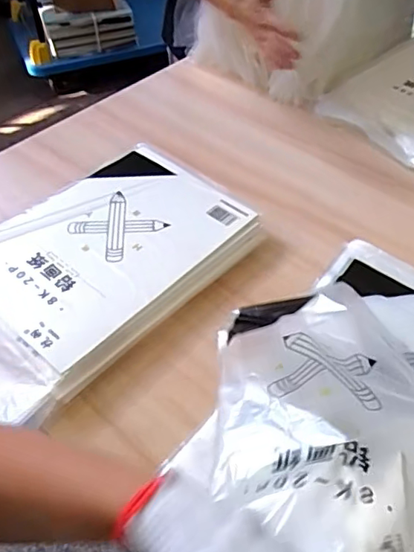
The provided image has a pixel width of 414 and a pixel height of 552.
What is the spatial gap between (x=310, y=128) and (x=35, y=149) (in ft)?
1.664

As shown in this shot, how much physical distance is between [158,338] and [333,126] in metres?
0.565

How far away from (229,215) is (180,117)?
0.355m

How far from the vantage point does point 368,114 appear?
96.9 centimetres

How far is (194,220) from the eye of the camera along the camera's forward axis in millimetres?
789

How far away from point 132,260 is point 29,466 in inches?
16.48

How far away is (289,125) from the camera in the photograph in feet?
3.329

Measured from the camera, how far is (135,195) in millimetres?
831

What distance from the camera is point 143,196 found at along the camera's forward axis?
2.725 feet

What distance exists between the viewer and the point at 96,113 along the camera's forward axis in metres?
1.034

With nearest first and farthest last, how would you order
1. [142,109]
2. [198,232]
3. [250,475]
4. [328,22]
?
[250,475] < [198,232] < [328,22] < [142,109]

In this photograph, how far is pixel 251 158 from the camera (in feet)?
3.171

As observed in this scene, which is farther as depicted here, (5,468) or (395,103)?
(395,103)

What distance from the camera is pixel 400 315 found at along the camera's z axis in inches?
28.03

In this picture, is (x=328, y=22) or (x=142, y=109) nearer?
(x=328, y=22)

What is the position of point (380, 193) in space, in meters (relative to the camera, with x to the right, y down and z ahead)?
(0.297, -0.140, 0.876)

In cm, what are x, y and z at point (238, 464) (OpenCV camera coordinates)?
(2.8, 16.1, 44.9)

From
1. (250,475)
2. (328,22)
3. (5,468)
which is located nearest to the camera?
(5,468)

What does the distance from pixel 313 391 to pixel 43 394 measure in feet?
1.059

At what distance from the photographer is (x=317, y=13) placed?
0.888 metres

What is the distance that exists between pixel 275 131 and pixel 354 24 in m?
0.231

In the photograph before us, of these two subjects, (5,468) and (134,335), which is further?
(134,335)

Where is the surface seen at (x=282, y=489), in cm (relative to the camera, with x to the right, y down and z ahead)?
(5.8, 16.2, 39.6)
